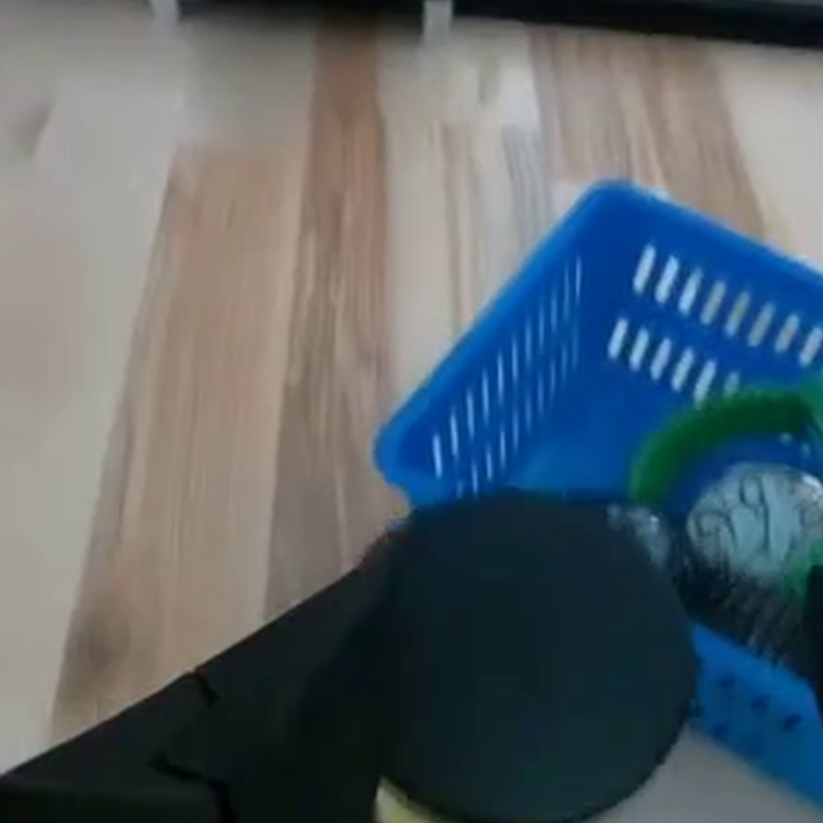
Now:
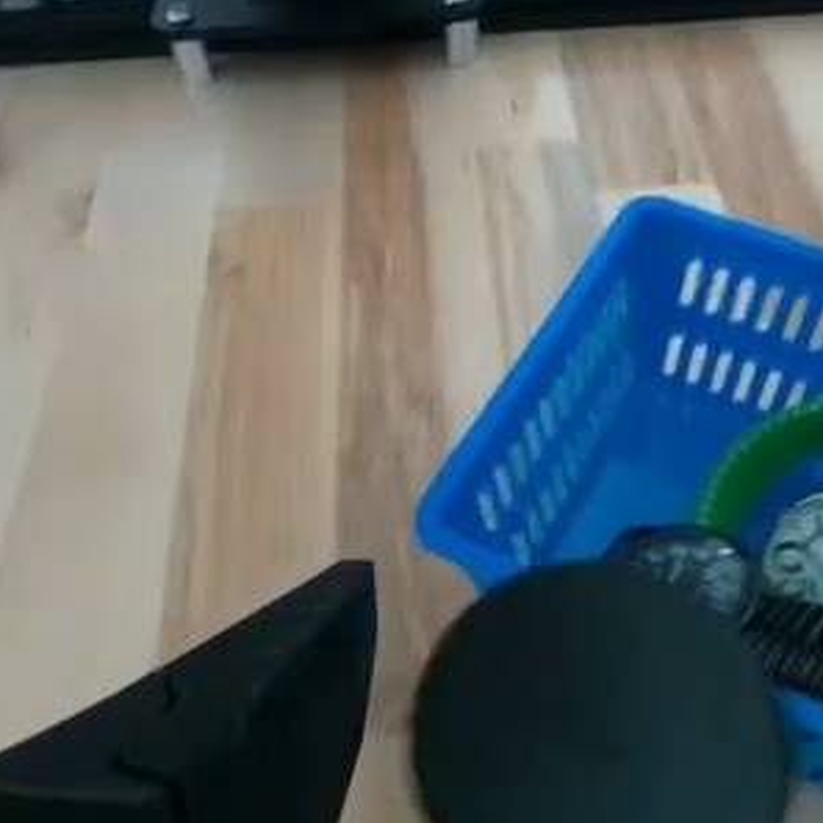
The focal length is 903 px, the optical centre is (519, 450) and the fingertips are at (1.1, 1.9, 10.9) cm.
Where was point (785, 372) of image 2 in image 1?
[720, 363]
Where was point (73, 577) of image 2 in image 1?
[1, 478]
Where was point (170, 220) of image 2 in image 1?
[127, 148]
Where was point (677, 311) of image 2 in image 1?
[629, 294]
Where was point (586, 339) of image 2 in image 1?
[542, 308]
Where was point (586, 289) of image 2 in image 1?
[547, 261]
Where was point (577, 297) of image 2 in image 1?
[539, 267]
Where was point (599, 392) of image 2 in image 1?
[550, 360]
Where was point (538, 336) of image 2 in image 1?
[499, 298]
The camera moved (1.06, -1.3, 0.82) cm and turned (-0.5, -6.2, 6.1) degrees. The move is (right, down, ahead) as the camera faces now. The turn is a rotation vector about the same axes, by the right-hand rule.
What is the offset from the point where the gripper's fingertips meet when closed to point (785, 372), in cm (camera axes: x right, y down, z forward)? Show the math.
In image 1: (720, 363)
Lens distortion: small
Corrected for the turn = (720, 363) rotated by (0.5, 6.2, -6.1) degrees = (814, 325)
Shift in y = 325 - 372 = -47 px
Pixels from centre = 325 - 450 = -125 px
Depth = (focal length * move down - pixels from centre * move ahead) / shift = (903 * (-1.3) - (-125) * 0.82) / (-47) = (-1173.9 - (-102.5)) / (-47) = -1071.4 / (-47) = 22.8 cm
Right of the camera = (x - centre x) * depth / focal length = (785 - 519) * 22.8 / 903 = 6.7 cm
Down from the camera = (y - centre y) * depth / focal length = (372 - 450) * 22.8 / 903 = -2.0 cm
From the fingertips = (right, down, depth) - fingertips = (6.7, -2.0, 22.8) - (1.1, 1.9, 10.9) = (5.6, -3.9, 11.9) cm
Is that point where the fingertips would close? no
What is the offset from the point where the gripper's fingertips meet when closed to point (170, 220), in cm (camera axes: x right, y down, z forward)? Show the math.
In image 1: (127, 148)
Lens distortion: small
Corrected for the turn = (127, 148) rotated by (0.5, 6.2, -6.1) degrees = (209, 189)
Shift in x = 209 - 170 = 39 px
Pixels from centre = 209 - 519 = -310 px
Depth = (focal length * move right - pixels from centre * move ahead) / shift = (903 * 1.06 - (-310) * 0.82) / 39 = (957.18 - (-254.2)) / 39 = 1211.38 / 39 = 31.1 cm
Right of the camera: about -12.1 cm
Down from the camera: about -8.0 cm
From the fingertips = (right, down, depth) - fingertips = (-12.1, -8.0, 31.1) - (1.1, 1.9, 10.9) = (-13.2, -9.9, 20.2) cm
Is that point where the fingertips would close? no
